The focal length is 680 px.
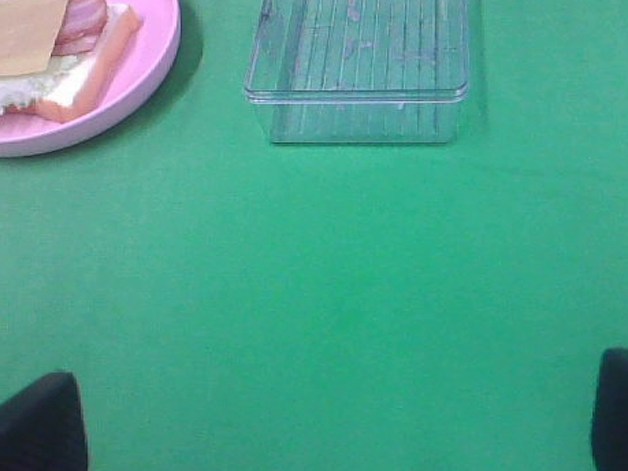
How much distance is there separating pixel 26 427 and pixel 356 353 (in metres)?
0.262

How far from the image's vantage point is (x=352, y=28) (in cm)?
48.8

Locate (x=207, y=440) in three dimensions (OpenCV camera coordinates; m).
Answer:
(-0.052, 0.099, 0.335)

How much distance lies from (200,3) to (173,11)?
4.9cm

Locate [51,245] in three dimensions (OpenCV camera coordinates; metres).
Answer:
(-0.156, 0.006, 0.412)

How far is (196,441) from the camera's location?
0.335 metres

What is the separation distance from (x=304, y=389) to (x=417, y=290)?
0.262ft

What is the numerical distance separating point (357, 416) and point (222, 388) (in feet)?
0.231

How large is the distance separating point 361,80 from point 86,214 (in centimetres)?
19.7

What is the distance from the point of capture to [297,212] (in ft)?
1.324

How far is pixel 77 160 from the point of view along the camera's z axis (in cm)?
44.7

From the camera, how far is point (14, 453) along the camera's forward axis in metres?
0.094

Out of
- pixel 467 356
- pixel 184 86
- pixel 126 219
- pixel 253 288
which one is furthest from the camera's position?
pixel 184 86

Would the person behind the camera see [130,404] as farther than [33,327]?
No

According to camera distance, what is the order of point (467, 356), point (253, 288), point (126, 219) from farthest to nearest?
point (126, 219) → point (253, 288) → point (467, 356)

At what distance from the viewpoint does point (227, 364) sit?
0.355 meters

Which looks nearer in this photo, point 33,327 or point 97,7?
point 33,327

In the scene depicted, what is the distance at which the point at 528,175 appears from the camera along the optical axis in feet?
1.308

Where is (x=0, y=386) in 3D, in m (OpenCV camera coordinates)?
(-0.164, 0.079, 0.364)

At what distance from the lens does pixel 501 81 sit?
44.2 cm

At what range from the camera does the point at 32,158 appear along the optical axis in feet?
1.486

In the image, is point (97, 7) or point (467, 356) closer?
point (467, 356)

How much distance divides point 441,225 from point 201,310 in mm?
142
